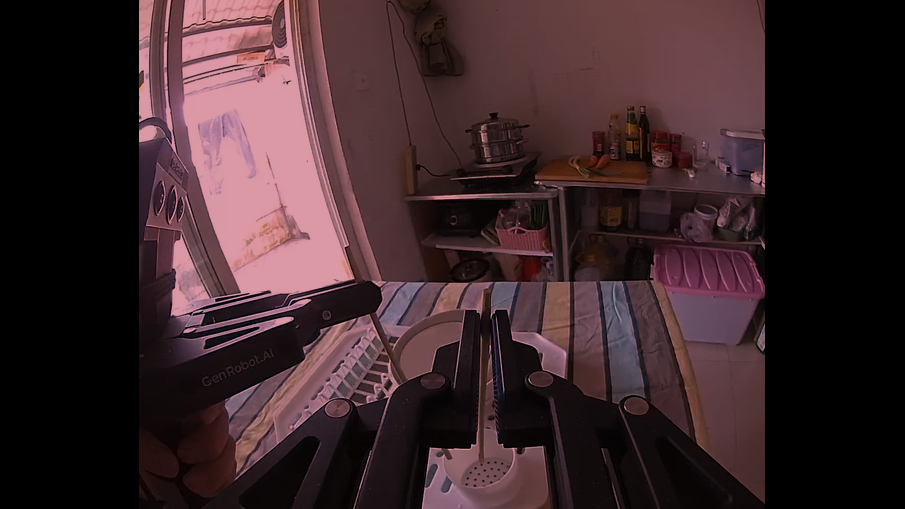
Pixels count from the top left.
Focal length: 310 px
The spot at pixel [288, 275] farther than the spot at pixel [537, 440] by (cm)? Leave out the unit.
260
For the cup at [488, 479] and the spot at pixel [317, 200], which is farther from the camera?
spot at pixel [317, 200]
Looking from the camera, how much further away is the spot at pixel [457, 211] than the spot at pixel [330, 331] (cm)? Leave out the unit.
93
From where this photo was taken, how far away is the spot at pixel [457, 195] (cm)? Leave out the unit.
129
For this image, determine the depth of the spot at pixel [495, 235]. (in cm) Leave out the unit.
139
